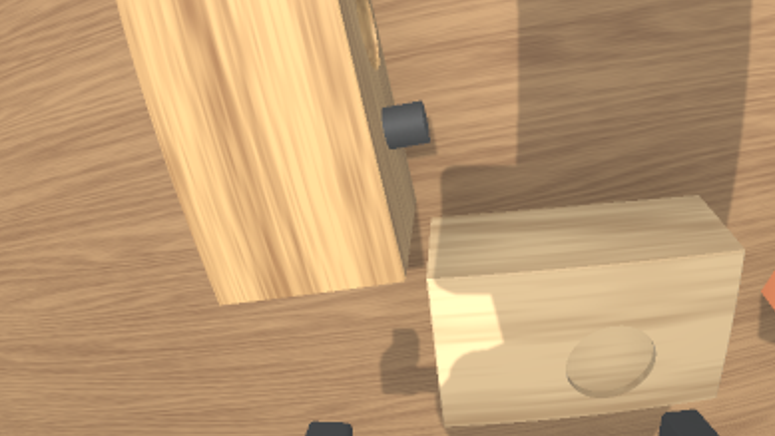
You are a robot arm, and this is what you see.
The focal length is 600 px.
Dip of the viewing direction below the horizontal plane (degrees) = 64
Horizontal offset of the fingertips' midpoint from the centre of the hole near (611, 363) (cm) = 5
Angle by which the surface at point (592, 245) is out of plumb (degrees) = 0
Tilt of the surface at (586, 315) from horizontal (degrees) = 0
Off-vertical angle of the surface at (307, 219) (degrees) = 90
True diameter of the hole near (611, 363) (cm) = 3
